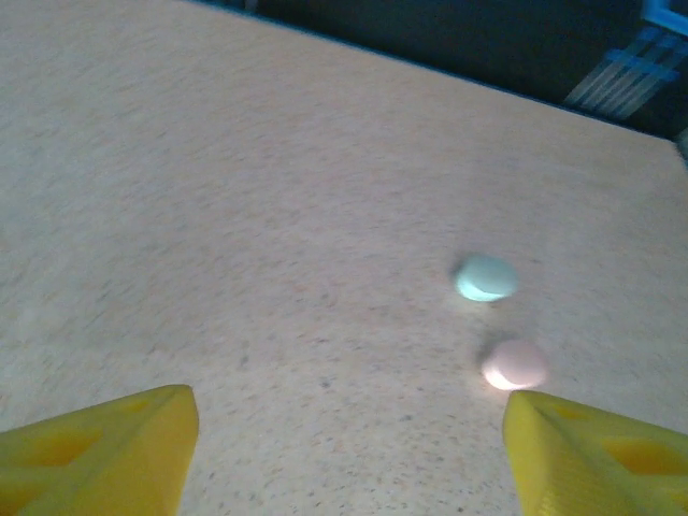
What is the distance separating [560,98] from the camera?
2.165ft

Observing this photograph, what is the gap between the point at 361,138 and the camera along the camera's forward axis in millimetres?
462

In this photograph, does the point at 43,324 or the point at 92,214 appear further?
the point at 92,214

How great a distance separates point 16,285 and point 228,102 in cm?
24.8

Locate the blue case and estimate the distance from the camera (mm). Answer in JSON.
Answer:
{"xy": [486, 277], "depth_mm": 392}

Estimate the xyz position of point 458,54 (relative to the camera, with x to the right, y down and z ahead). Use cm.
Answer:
(16.1, -28.5, 58.4)

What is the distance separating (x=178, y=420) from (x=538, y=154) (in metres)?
0.590

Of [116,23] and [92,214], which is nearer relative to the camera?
[92,214]

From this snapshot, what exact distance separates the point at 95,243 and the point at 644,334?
55.9cm

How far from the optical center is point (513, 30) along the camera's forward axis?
55.6 cm

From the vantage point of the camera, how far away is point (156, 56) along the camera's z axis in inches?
16.42

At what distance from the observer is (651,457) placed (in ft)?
0.217

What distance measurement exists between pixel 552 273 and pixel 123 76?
0.485 meters

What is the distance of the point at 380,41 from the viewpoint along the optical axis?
0.560 metres

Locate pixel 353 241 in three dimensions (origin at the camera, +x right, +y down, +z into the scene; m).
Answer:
(0.009, -0.015, 0.393)

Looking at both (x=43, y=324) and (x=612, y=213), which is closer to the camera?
(x=43, y=324)

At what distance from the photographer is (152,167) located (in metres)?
0.358

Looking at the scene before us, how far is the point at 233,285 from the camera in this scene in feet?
1.095
